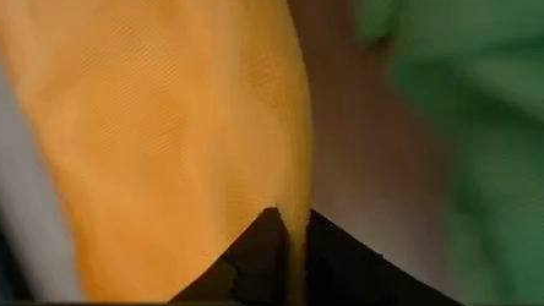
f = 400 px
### camera to the spot at (363, 0) distance pls
The range from the camera to the spot at (363, 0) is 13.5 cm.

### camera to the spot at (130, 167) distance pls
The range from the camera to the spot at (130, 167) is 20.9 cm.

### camera to the spot at (436, 65) distance pls
The range from the camera to the spot at (436, 65) is 13.0 cm.

### camera to the spot at (54, 214) distance pls
The range from the camera to the spot at (54, 214) is 25.0 cm.

### camera to the spot at (126, 77) distance pls
The range from the camera to the spot at (126, 77) is 19.9 cm.

### camera to the spot at (458, 12) distance pls
The range from the camera to the spot at (458, 12) is 10.6 cm.

